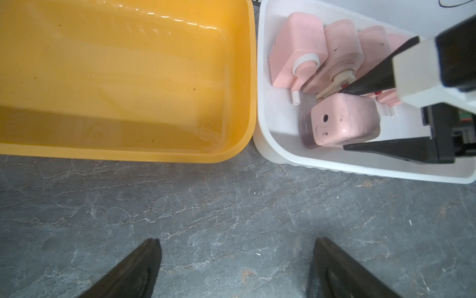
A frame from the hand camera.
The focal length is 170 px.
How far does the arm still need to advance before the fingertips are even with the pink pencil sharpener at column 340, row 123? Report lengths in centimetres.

13

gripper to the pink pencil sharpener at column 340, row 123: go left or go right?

right

